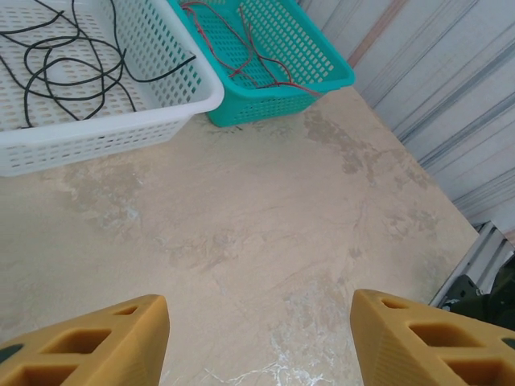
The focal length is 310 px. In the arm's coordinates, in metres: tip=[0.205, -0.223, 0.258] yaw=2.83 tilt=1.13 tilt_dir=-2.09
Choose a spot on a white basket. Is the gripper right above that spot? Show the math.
White basket: at (153, 34)
Spot straight below the gripper: (141, 378)
Offset right in the picture ≈ -0.078 m (as if seen from straight overhead; perspective puts the point's pixel right of the landing spot)
Offset up in the picture ≈ 0.380 m
Picture right, in the arm's axes = (cos(yaw), sin(yaw)) = (cos(2.83), sin(2.83)) = (-0.952, 0.307)
Picture up, in the arm's axes = (-sin(yaw), cos(yaw)) = (-0.307, -0.952)
Move = offset right × picture right + offset up × picture up = -0.078 × (-0.952, 0.307) + 0.380 × (-0.307, -0.952) = (-0.042, -0.386) m
Goal = tip + move = (0.205, -0.223) + (-0.042, -0.386) = (0.163, -0.609) m
Length of the move = √((-0.042)² + (-0.386)²) = 0.388 m
Lined up (within 0.02 m)? 0.388 ≥ 0.02, so no
